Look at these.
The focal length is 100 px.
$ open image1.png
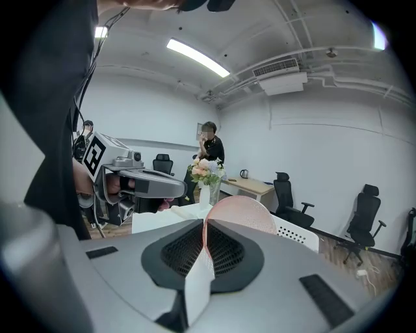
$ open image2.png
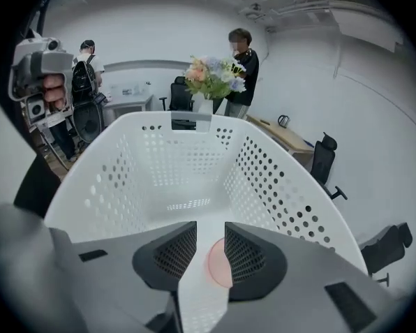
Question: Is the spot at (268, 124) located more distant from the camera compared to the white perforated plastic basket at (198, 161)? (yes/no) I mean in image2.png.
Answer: Yes.

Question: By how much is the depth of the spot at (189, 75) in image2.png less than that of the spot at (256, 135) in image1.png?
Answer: 6.8 feet.

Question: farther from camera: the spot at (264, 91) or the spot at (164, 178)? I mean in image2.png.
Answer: The spot at (264, 91).

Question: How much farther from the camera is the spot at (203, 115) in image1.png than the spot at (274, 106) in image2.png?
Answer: 3.2 feet.

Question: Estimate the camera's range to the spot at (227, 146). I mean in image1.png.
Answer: ~10.5 feet.

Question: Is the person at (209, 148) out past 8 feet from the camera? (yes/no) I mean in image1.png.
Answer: No.

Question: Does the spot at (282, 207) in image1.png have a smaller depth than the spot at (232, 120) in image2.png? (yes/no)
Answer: No.

